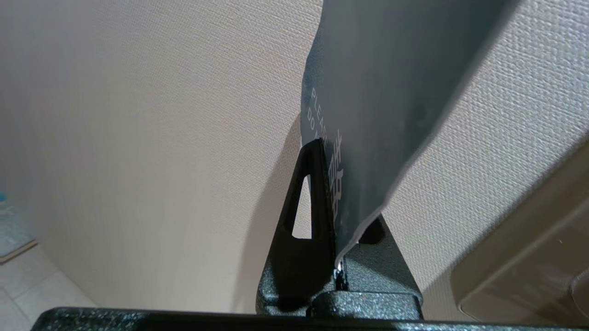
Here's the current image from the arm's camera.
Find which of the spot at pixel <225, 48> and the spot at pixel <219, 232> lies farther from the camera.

Seen from the camera, of the spot at pixel <225, 48> and the spot at pixel <219, 232> the further one is the spot at pixel <219, 232>.

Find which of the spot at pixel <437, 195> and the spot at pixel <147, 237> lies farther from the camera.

Seen from the camera, of the spot at pixel <437, 195> and the spot at pixel <147, 237> the further one is the spot at pixel <147, 237>.

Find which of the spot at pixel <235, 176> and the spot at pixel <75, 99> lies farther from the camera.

Seen from the camera, of the spot at pixel <235, 176> and the spot at pixel <75, 99> the further one is the spot at pixel <75, 99>.

